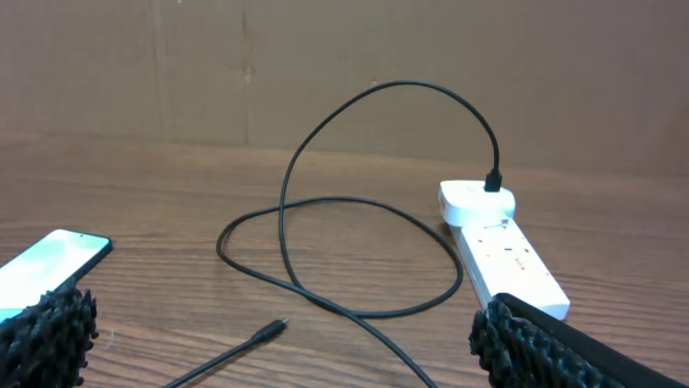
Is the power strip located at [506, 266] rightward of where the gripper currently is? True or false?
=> True
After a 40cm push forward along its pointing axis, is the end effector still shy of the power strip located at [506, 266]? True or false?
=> False
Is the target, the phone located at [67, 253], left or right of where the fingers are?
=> Left
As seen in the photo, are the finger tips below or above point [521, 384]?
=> Above
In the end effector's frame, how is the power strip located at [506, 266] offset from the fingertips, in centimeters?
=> Right: 18.3cm, down: 15.1cm and forward: 20.6cm
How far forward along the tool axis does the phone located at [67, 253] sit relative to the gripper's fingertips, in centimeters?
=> 24.1cm
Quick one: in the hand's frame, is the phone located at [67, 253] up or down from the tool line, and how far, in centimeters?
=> Down: 16.5cm
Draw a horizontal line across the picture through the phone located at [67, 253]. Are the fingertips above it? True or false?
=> False
